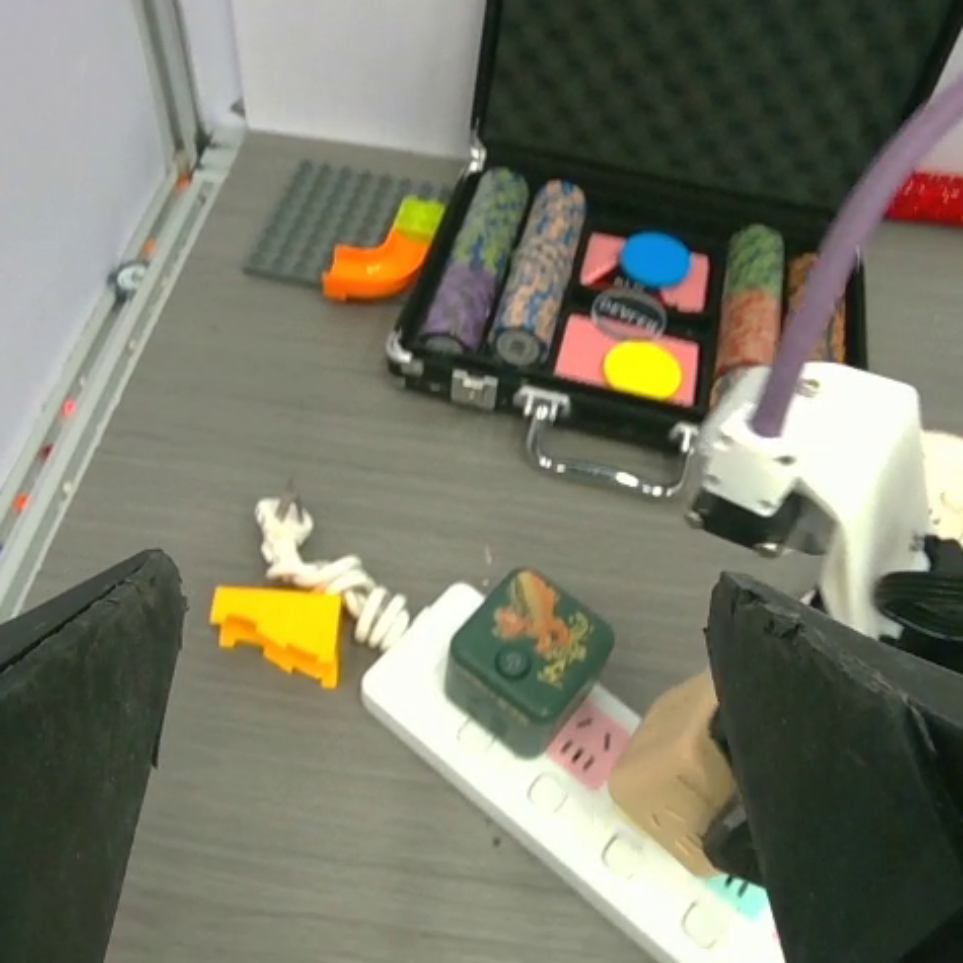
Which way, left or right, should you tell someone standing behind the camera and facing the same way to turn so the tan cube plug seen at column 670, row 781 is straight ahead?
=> right
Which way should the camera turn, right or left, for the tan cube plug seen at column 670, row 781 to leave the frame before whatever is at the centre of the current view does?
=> left
